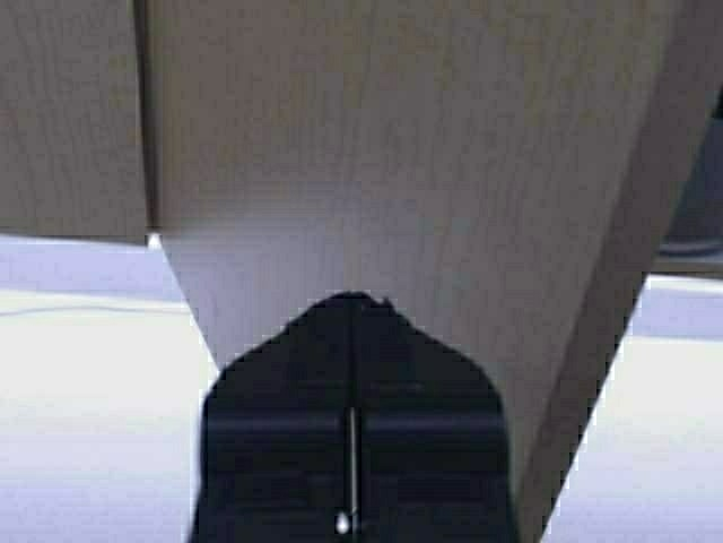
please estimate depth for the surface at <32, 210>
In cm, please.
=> Around 56.7 cm.
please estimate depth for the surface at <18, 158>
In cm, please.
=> Around 54.1 cm.
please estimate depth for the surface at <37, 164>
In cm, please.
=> Around 54.5 cm.
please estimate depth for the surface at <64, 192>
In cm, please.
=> Around 56.1 cm.
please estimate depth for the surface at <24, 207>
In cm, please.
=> Around 56.5 cm.
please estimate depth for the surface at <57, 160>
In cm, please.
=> Around 54.6 cm.
